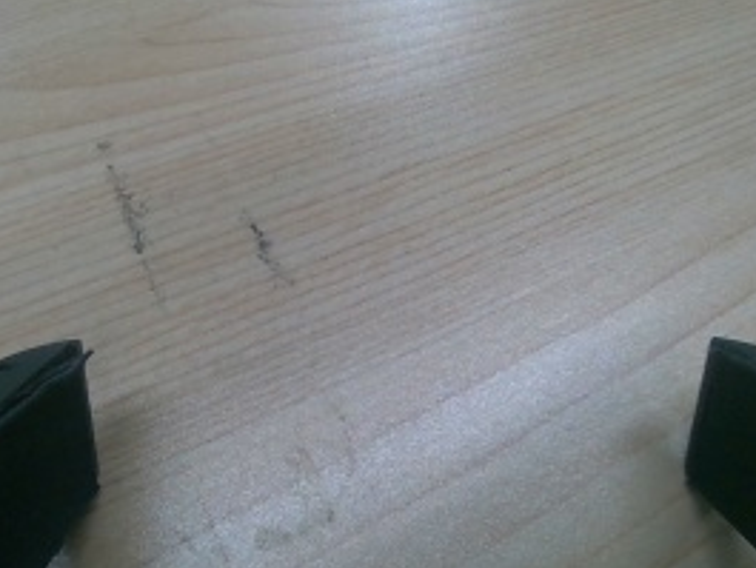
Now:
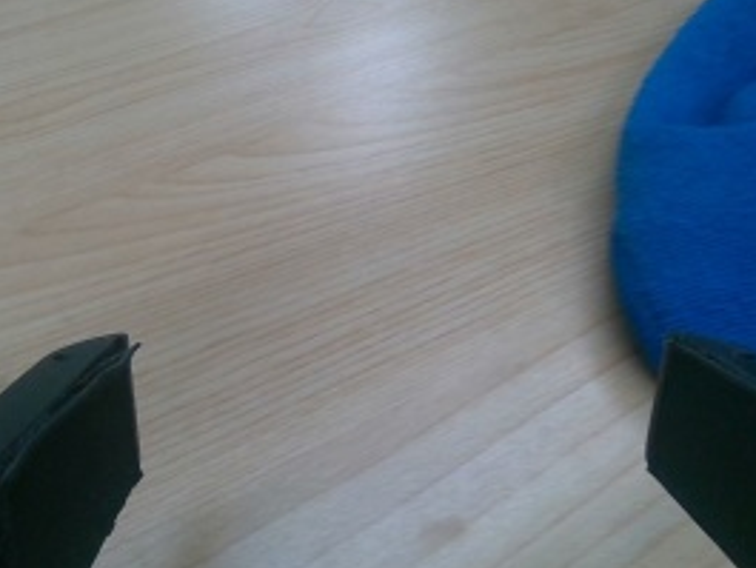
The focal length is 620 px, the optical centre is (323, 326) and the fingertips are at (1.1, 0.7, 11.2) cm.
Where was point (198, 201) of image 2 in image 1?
[350, 11]
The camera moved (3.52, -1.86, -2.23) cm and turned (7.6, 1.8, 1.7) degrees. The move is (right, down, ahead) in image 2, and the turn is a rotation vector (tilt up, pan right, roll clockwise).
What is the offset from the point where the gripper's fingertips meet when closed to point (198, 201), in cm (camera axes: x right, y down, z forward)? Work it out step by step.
In image 1: (350, 11)
Lens distortion: small
Without the rotation = (350, 11) rotated by (-7.6, -1.8, -1.7) degrees = (322, 108)
Disparity in x = 322 − 198 = 124 px
Pixels from centre = 322 − 323 = -1 px
Depth = (focal length × move right − pixels from centre × move ahead) ÷ disparity = (620 × 3.52 − (-1) × (-2.23)) ÷ 124 = (2182.4 − 2.23) ÷ 124 = 2180.17 ÷ 124 = 17.6 cm
Right of the camera = (x − centre x) × depth ÷ focal length = (198 − 323) × 17.6 ÷ 620 = -3.5 cm
Down from the camera = (y − centre y) × depth ÷ focal length = (201 − 326) × 17.6 ÷ 620 = -3.5 cm
Offset = (right, down, depth) − fingertips = (-3.5, -3.5, 17.6) − (1.1, 0.7, 11.2) = (-4.6, -4.2, 6.4) cm
Is that point where the fingertips would close? no
